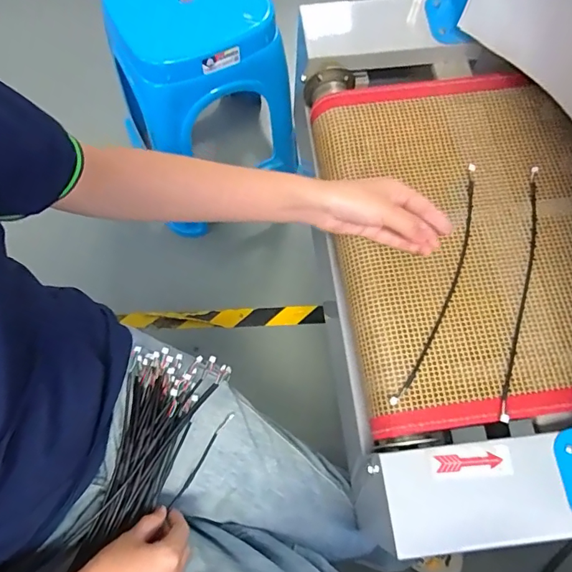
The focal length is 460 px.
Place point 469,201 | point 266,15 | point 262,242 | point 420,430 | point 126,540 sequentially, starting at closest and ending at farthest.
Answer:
1. point 126,540
2. point 420,430
3. point 469,201
4. point 266,15
5. point 262,242

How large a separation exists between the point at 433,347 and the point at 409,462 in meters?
0.113

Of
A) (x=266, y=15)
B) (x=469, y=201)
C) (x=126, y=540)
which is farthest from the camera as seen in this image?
(x=266, y=15)

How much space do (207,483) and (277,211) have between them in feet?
0.952

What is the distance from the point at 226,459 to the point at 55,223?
0.866m

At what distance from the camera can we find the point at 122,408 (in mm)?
457

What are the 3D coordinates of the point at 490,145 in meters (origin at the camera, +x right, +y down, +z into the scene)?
(0.229, -0.156, 0.537)

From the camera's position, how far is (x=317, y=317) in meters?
1.058

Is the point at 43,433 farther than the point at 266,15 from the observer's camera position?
No

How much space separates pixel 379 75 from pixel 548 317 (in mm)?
361

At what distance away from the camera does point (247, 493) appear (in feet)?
1.597

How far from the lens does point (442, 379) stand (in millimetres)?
436

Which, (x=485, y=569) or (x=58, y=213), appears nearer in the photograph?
(x=485, y=569)

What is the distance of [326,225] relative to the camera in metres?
0.438

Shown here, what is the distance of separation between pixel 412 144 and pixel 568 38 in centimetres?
16.7

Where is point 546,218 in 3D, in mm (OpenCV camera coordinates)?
(279, -71, 509)

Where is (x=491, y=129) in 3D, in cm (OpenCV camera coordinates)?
(23.1, -17.6, 54.1)

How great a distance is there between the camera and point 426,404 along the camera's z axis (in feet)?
1.392

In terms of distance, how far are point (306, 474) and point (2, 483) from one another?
1.024 feet

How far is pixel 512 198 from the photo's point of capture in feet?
1.678

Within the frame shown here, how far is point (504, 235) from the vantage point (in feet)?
1.630

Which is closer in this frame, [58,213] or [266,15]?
[266,15]

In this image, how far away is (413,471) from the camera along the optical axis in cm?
39.4
